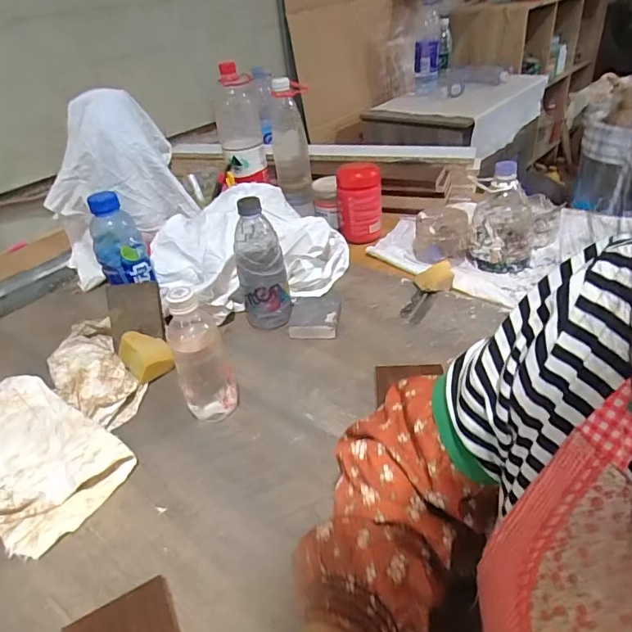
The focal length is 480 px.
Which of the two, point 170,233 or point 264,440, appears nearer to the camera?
point 264,440

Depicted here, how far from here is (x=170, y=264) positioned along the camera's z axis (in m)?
0.759

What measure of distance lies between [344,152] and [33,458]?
908 millimetres

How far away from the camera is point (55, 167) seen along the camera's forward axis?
0.977 metres

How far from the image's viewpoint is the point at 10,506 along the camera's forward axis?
477mm

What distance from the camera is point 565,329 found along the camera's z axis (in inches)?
10.17

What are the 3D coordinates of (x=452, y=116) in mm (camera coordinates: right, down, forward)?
(442, -646, 1550)

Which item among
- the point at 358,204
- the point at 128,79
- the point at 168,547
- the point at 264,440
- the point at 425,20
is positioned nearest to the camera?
the point at 168,547

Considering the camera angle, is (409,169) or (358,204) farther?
(409,169)

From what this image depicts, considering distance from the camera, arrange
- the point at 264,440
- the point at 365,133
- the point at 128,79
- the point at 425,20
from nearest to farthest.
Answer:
the point at 264,440, the point at 128,79, the point at 365,133, the point at 425,20

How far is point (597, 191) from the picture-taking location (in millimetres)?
1670

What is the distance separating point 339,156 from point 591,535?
102.6 cm

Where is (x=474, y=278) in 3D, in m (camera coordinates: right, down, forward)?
(0.263, -0.062, 0.794)

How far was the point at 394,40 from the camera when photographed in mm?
2063

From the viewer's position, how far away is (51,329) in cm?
76.0

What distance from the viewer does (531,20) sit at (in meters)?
2.153

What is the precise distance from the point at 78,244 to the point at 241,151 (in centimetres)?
35.2

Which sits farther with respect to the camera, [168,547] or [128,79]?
[128,79]

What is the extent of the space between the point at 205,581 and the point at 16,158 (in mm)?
853

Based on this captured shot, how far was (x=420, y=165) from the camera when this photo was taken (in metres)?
1.062

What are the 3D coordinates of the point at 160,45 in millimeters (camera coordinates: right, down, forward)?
(-314, -546, 964)

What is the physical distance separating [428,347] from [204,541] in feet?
1.220

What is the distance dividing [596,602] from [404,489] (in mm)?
141
